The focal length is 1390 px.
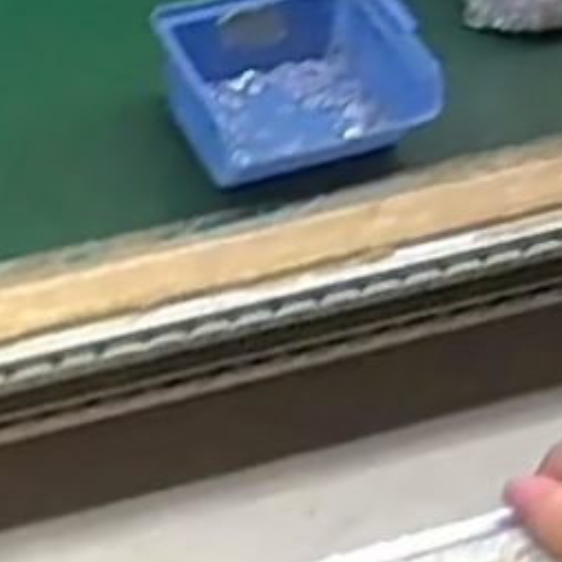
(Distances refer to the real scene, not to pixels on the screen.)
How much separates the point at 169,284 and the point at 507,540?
171 millimetres

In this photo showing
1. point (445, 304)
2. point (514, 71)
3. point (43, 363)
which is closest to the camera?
point (43, 363)

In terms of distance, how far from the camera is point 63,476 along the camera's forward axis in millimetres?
622

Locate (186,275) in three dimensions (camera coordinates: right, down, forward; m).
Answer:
(-0.039, -0.002, 0.573)

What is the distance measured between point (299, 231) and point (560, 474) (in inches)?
6.03

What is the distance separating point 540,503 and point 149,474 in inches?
7.99

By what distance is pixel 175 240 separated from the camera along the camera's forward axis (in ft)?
1.90

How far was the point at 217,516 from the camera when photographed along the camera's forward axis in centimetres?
62.8

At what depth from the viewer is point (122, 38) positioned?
0.71 m

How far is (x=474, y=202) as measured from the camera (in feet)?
2.00

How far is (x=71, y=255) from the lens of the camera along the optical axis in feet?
1.89

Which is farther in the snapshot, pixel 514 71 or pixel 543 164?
pixel 514 71

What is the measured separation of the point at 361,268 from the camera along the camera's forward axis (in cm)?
58.6

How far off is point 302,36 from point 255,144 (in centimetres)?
6.1

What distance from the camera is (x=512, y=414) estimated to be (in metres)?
0.68

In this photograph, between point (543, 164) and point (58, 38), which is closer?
point (543, 164)

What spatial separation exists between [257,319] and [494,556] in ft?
0.47

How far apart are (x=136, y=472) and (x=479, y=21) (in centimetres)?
26.9

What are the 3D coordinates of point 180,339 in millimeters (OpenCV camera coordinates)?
(-41, 24, 569)

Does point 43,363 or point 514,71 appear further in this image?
point 514,71

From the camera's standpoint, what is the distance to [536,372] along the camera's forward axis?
675mm

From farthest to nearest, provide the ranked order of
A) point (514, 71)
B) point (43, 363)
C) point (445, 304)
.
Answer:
point (514, 71) > point (445, 304) > point (43, 363)

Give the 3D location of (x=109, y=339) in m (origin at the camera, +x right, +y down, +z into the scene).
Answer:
(-0.069, 0.023, 0.558)
